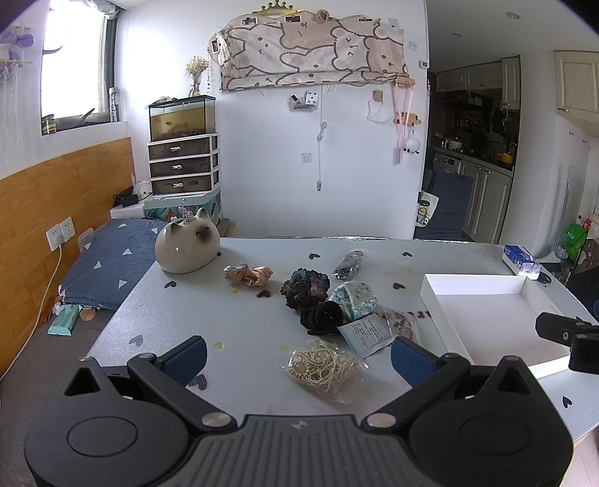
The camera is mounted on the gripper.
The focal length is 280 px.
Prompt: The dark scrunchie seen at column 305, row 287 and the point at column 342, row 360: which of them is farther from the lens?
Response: The dark scrunchie seen at column 305, row 287

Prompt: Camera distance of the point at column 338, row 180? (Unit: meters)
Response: Roughly 1.483 m

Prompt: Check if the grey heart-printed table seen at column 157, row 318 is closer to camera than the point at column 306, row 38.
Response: Yes

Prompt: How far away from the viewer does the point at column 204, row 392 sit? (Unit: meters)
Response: Roughly 0.352 m

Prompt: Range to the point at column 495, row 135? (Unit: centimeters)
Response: Roughly 227.0 cm

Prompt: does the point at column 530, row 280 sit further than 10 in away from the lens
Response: Yes

